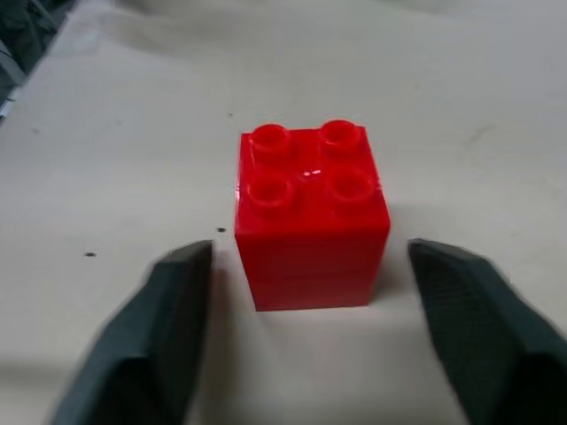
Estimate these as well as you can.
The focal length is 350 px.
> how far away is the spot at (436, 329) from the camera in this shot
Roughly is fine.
approximately 3 in
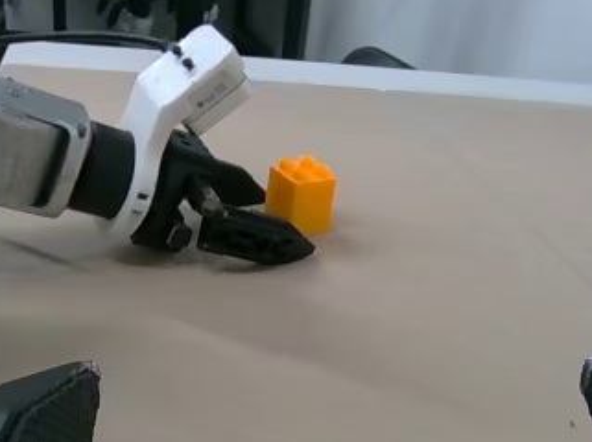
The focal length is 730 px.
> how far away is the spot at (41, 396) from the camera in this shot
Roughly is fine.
approximately 3 in
